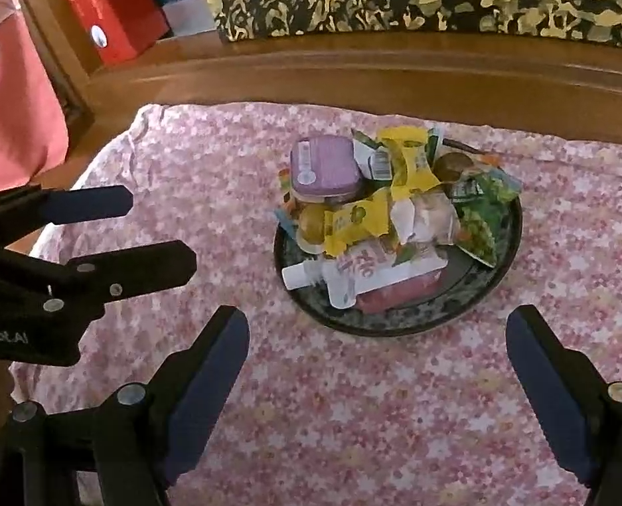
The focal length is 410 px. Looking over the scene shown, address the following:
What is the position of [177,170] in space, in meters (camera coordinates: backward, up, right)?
(-0.448, 0.090, -0.156)

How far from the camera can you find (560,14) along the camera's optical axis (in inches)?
8.78

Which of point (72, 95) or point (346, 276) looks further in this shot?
point (72, 95)

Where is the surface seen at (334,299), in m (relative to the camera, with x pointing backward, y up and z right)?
(-0.256, -0.029, 0.015)

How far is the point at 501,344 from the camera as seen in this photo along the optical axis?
21.4 centimetres

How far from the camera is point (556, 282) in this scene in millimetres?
220

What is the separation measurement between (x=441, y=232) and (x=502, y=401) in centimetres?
10.5

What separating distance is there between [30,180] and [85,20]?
348 millimetres

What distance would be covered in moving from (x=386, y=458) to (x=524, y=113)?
0.849 feet

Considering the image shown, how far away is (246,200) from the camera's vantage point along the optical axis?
1.213 feet

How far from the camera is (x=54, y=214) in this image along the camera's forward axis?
20.5cm

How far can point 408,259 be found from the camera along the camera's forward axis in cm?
23.9

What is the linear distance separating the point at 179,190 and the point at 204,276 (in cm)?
13.9

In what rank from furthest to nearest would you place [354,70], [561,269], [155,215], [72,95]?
1. [72,95]
2. [155,215]
3. [354,70]
4. [561,269]

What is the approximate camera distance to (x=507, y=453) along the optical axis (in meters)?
0.177

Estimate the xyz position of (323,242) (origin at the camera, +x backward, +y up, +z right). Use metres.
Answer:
(-0.274, 0.007, 0.008)

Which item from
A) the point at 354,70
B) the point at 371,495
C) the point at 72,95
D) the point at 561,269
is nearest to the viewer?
the point at 371,495

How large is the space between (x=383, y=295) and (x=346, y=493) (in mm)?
121

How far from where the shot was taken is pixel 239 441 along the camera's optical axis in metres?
0.236

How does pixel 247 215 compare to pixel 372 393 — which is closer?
pixel 372 393

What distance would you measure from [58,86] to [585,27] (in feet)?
3.221

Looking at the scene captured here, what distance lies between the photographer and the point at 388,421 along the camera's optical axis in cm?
21.4
